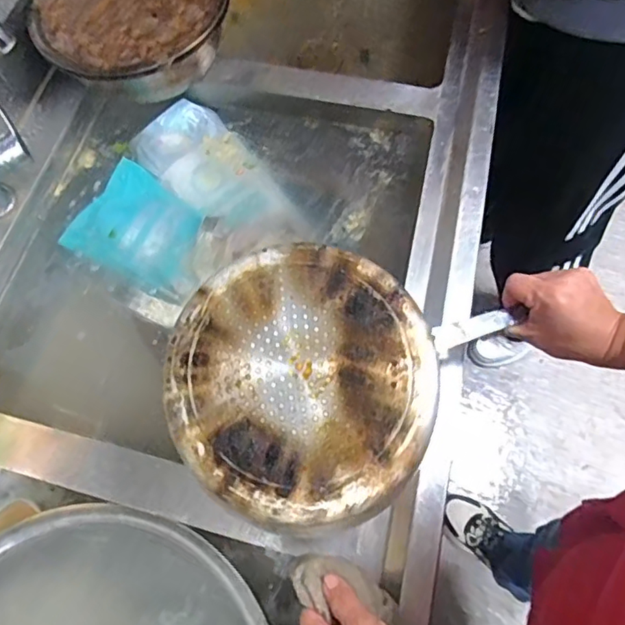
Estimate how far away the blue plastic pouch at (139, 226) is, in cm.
79.7
